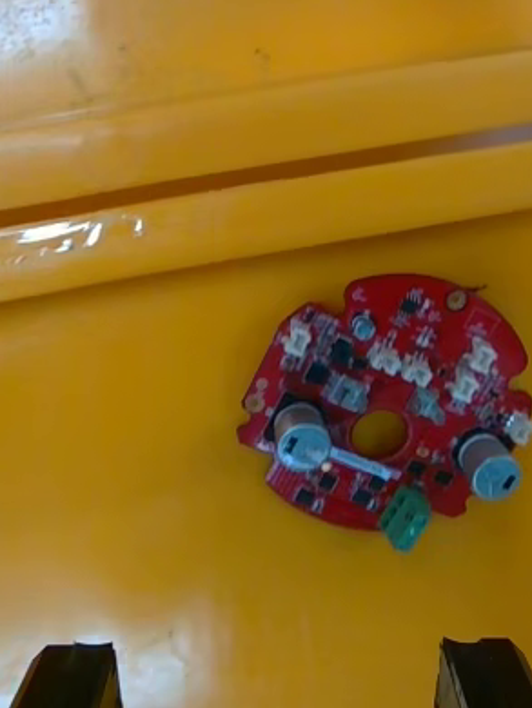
What distance is the circuit board @ (389, 400) from the camera at (inches)? Roughly is fine. Format: JSON
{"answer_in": 9}

What distance is the surface at (315, 133) from the camera at (inches)? Roughly is fine. Format: JSON
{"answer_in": 6}

What distance is the surface at (498, 382) from the camera at (inches)? Roughly is fine. Format: JSON
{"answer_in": 9}

What distance is the surface at (278, 670) from the camera at (inches)? Roughly is fine. Format: JSON
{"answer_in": 10}

What distance is the surface at (360, 543) from the camera at (inches)? Roughly is fine. Format: JSON
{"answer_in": 10}

What distance is the surface at (6, 371) from the camera at (inches)? Roughly is fine. Format: JSON
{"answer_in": 9}

Tell me the distance from the viewpoint to the surface at (382, 300). Answer in inches. Roughly is fine. Format: JSON
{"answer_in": 8}

